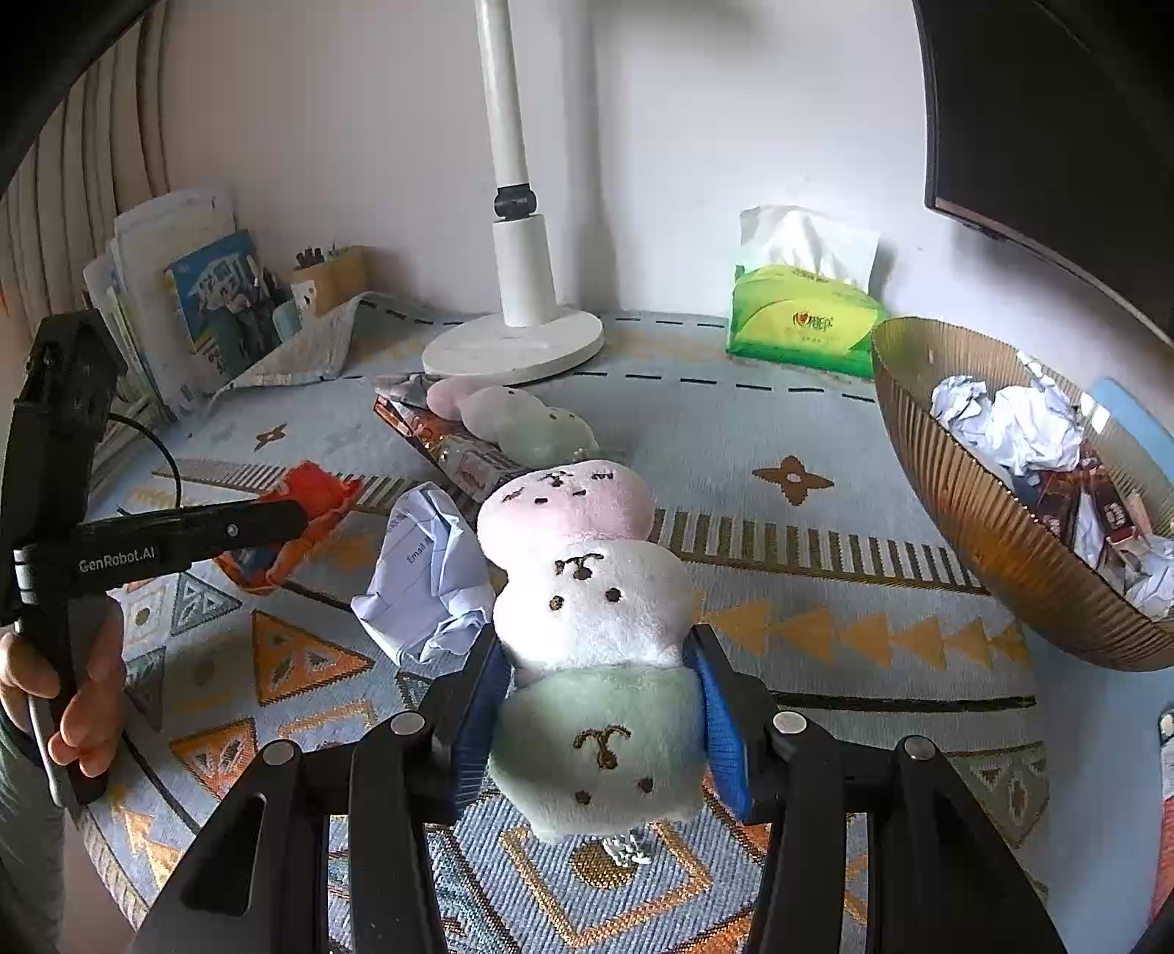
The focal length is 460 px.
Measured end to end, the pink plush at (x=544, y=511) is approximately 5.1 cm.
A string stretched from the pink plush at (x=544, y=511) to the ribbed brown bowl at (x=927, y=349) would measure 27.6 cm.
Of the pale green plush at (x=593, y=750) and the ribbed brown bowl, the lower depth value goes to the pale green plush.
